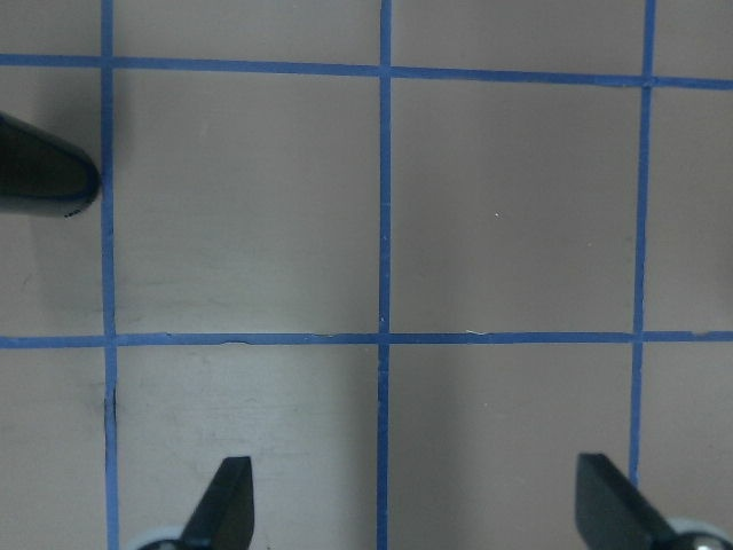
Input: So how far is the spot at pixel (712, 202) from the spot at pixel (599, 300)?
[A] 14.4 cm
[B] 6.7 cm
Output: A
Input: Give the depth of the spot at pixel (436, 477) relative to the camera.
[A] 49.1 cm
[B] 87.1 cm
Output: A
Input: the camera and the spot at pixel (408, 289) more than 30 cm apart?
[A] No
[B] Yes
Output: B
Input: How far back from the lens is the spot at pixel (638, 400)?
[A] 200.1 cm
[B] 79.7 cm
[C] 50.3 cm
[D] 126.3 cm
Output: C
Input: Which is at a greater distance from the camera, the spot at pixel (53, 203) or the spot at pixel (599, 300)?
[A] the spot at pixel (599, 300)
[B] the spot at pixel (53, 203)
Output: A
